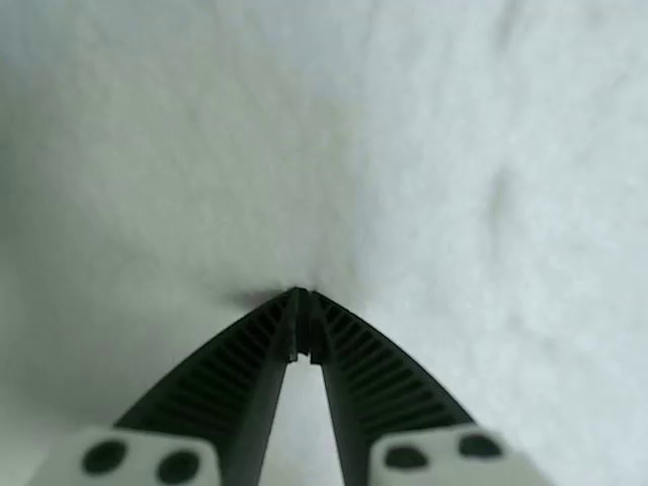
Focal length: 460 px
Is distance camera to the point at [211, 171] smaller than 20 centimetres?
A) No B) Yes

B)

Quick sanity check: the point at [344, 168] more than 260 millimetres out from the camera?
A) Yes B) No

B)

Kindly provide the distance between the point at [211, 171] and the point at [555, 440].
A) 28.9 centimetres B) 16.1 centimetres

B)

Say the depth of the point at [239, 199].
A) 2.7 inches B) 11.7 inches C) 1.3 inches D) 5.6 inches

D)

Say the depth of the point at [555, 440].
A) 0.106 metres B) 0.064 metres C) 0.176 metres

C)

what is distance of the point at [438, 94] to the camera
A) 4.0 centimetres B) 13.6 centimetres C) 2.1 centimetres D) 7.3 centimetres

B)

